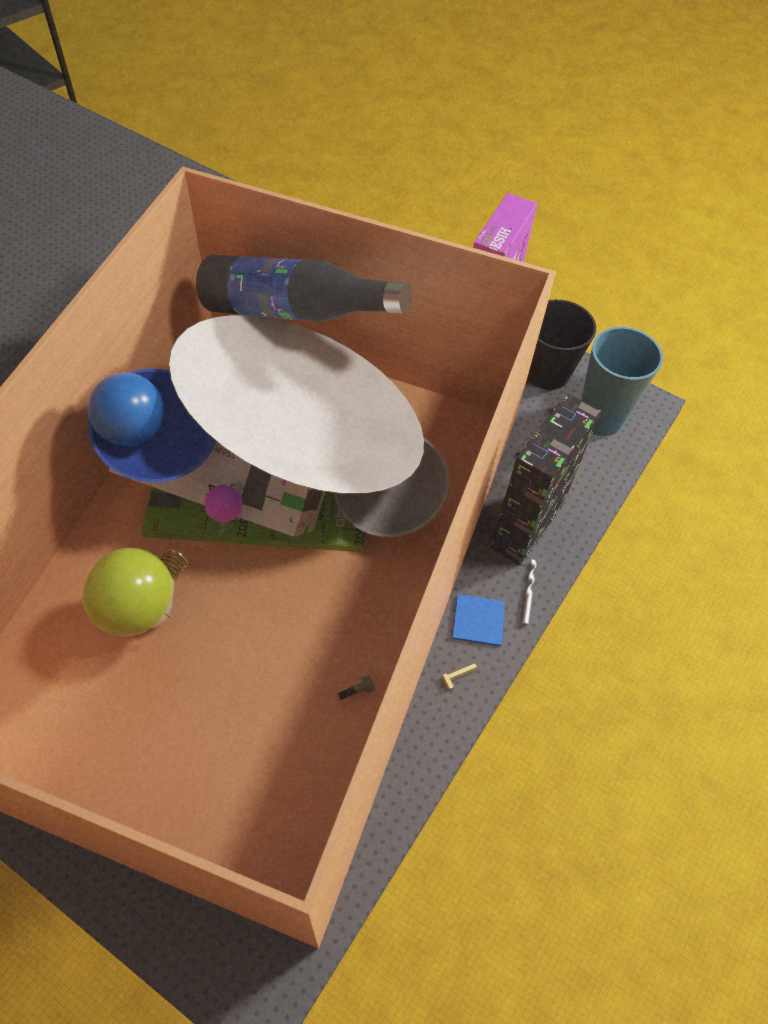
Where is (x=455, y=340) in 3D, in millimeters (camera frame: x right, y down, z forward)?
(79, -188, 921)

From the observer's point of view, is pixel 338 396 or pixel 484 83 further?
pixel 484 83

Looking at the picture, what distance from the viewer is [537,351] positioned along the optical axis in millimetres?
961

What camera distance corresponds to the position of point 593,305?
212.7 centimetres

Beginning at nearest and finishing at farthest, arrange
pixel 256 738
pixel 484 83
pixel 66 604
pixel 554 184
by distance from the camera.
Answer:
pixel 256 738, pixel 66 604, pixel 554 184, pixel 484 83

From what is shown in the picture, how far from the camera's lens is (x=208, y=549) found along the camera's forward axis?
2.873 ft

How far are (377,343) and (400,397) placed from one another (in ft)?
0.33

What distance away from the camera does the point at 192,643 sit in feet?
2.69

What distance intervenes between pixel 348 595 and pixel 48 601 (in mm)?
299

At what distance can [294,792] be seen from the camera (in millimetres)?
748

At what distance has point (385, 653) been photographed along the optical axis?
2.696 ft

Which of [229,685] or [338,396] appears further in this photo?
[338,396]

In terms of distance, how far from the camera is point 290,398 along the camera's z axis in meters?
0.85

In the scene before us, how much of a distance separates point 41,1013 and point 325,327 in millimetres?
1112

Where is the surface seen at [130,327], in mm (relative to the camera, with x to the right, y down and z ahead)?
(-261, -190, 863)

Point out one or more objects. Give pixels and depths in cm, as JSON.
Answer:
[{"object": "ball", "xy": [223, 503], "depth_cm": 78.2}, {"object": "hex key", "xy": [457, 674], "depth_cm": 80.9}]

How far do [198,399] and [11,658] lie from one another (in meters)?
0.31

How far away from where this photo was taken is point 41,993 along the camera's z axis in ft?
4.21
